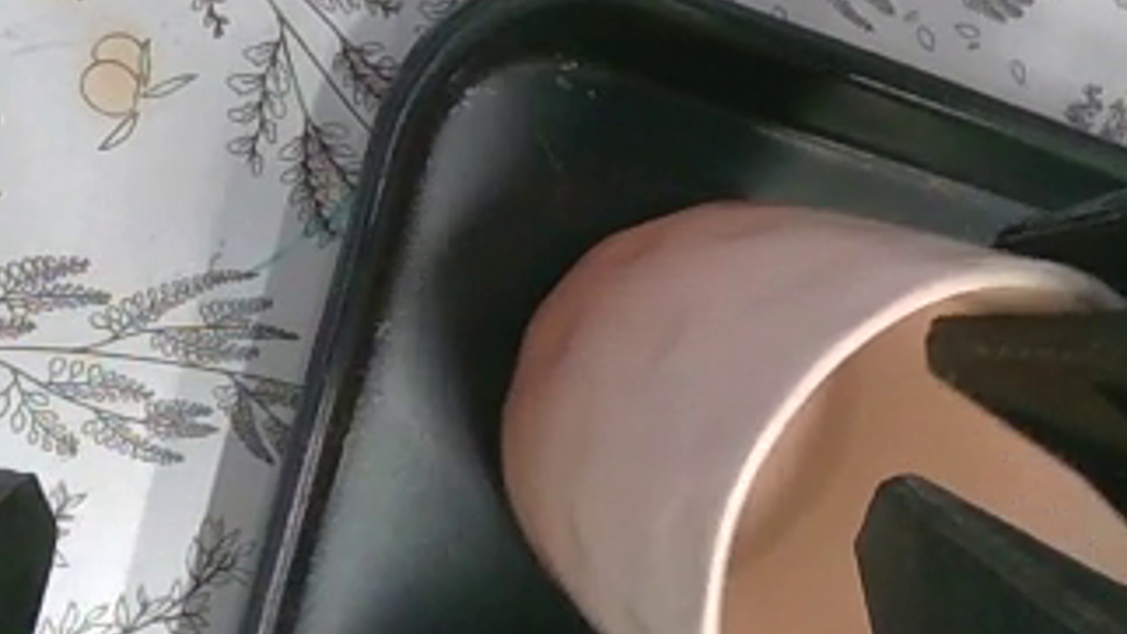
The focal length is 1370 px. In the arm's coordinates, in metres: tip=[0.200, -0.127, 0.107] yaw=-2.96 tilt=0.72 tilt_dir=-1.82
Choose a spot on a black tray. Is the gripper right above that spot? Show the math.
Black tray: pixel (596, 99)
Spot straight below the gripper: (263, 321)
Error right in the image ≈ 0.063 m
Error up in the image ≈ 0.037 m
Image right, in the arm's axes = (cos(yaw), sin(yaw)) = (cos(-2.96), sin(-2.96)) = (-0.984, -0.181)
Image up, in the arm's axes = (-sin(yaw), cos(yaw)) = (0.181, -0.984)
Move = error right · image right + error up · image up = 0.063 · (-0.984, -0.181) + 0.037 · (0.181, -0.984) = (-0.055, -0.048) m
Target = tip + move = (0.200, -0.127) + (-0.055, -0.048) = (0.145, -0.175) m
Length of the move = √((-0.055)² + (-0.048)²) = 0.073 m
Lined up (within 0.02 m)? 0.073 ≥ 0.02, so no
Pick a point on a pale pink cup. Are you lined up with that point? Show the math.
Pale pink cup: pixel (722, 390)
Spot straight below the gripper: (263, 321)
Error right in the image ≈ 0.047 m
Error up in the image ≈ 0.003 m
Image right, in the arm's axes = (cos(yaw), sin(yaw)) = (cos(-2.96), sin(-2.96)) = (-0.984, -0.181)
Image up, in the arm's axes = (-sin(yaw), cos(yaw)) = (0.181, -0.984)
Move = error right · image right + error up · image up = 0.047 · (-0.984, -0.181) + 0.003 · (0.181, -0.984) = (-0.046, -0.011) m
Target = tip + move = (0.200, -0.127) + (-0.046, -0.011) = (0.154, -0.138) m
Length of the move = √((-0.046)² + (-0.011)²) = 0.047 m
Lined up (within 0.02 m)? 0.047 ≥ 0.02, so no
